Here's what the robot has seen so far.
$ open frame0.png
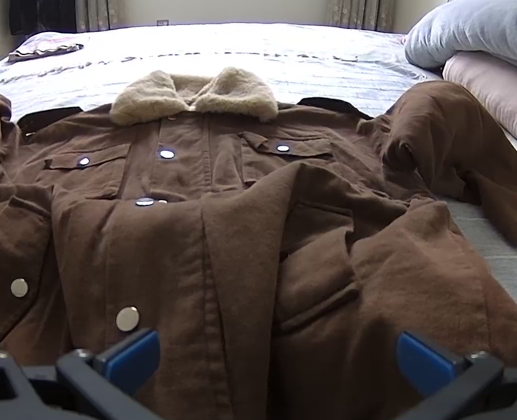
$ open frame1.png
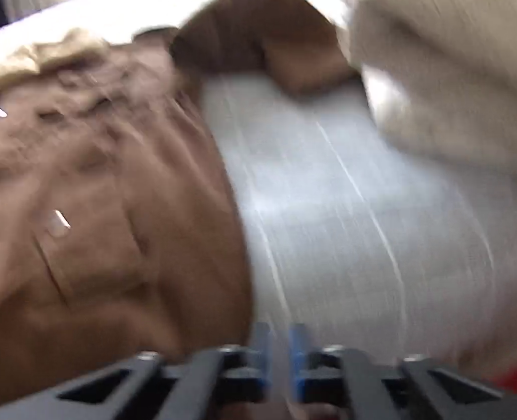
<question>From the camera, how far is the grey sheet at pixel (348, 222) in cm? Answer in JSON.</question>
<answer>{"value_cm": 22.5}</answer>
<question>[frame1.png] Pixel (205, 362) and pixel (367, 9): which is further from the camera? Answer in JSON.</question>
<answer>{"value": "pixel (367, 9)"}</answer>
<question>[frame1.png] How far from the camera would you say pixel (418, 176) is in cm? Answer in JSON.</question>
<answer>{"value_cm": 25.3}</answer>
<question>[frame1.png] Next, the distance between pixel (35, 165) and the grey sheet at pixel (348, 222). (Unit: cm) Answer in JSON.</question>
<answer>{"value_cm": 26.4}</answer>
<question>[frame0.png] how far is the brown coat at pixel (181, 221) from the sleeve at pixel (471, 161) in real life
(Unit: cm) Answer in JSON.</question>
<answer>{"value_cm": 40.1}</answer>
